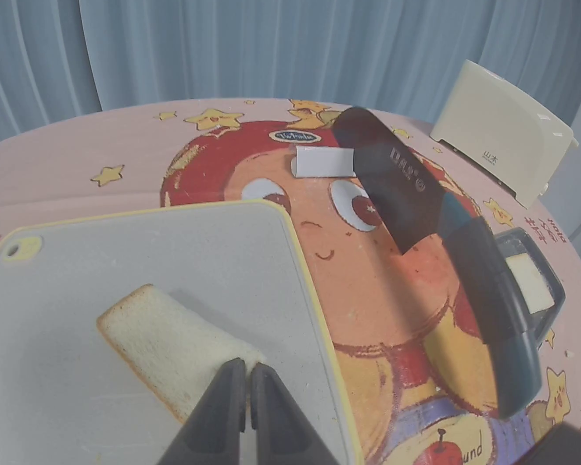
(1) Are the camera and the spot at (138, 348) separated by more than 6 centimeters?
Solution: Yes
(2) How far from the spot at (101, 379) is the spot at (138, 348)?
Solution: Somewhere around 2.9 centimeters.
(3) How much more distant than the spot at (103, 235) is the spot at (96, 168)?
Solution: Around 5.1 centimeters deeper.
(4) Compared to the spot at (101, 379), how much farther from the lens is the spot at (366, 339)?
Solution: 4.6 centimeters.
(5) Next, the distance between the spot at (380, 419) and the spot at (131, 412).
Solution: Just about 12.0 centimeters.
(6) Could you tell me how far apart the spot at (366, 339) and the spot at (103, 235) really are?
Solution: The distance is about 18.1 centimeters.
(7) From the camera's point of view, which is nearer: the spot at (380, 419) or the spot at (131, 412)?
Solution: That's the spot at (131, 412).
